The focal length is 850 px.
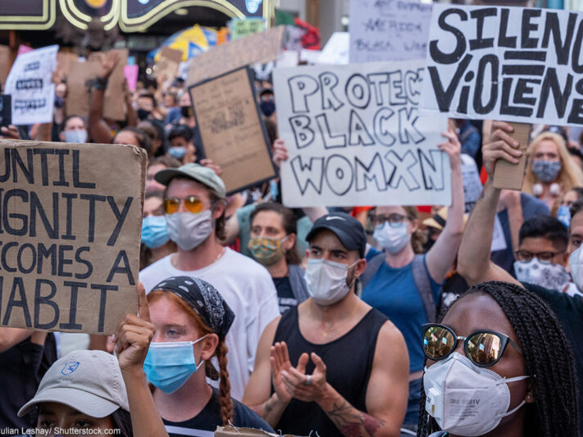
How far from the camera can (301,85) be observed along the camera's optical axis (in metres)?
5.79

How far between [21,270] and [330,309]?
5.79ft

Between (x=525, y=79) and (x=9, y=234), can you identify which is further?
(x=525, y=79)

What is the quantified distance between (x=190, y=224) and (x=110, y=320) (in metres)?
2.22

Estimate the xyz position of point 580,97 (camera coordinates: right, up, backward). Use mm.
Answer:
(1322, 554, -3874)

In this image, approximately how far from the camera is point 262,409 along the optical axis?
3.72 m

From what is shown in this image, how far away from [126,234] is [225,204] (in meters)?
2.53

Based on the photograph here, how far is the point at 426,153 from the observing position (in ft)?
17.5

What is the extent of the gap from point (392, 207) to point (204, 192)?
1.48 m

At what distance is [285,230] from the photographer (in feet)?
18.3

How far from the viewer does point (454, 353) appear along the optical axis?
2524 mm

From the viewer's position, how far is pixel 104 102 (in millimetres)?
8772

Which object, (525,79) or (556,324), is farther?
(525,79)

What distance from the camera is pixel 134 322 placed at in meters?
2.54

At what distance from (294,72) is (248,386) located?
8.47ft

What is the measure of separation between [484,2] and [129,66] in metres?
14.1

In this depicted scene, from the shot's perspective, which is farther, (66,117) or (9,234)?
(66,117)

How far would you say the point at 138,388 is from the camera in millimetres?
2548

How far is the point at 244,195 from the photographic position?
7.18 metres

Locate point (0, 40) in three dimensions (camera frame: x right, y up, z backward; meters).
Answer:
(-3.90, 2.38, -11.40)

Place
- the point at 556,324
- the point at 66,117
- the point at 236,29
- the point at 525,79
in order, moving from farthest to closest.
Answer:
1. the point at 236,29
2. the point at 66,117
3. the point at 525,79
4. the point at 556,324

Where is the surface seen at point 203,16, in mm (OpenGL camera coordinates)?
(-590, 1357, -5717)

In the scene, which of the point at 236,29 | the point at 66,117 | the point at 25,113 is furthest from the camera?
the point at 236,29
